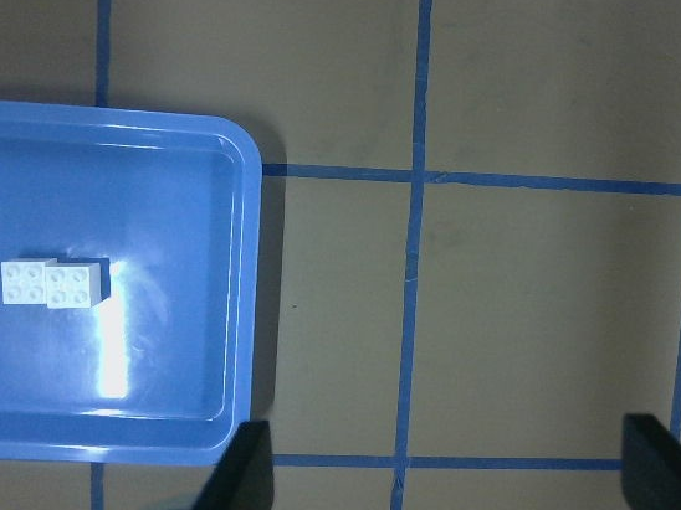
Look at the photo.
How far must the jaws travel forward to reach the level of the block seen at column 22, row 274?
[a] 11 inches [b] 7 inches
Answer: a
State the lateral offset of the block seen at column 22, row 274 with respect to the gripper tips.
[a] 12 inches to the left [b] 12 inches to the right
Answer: a
